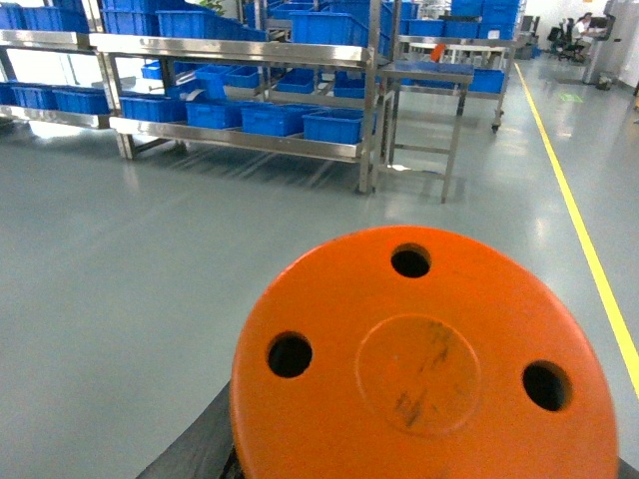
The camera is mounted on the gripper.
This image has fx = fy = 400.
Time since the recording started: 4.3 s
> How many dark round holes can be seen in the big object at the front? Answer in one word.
Three
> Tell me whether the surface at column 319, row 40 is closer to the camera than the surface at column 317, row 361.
No.
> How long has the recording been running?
4.3 seconds
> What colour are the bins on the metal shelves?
The bins on the shelves are blue.
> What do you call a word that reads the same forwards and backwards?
A palindrome
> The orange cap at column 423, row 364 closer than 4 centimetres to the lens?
No.
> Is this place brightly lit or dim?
It is brightly lit, with light reflecting off the floor.
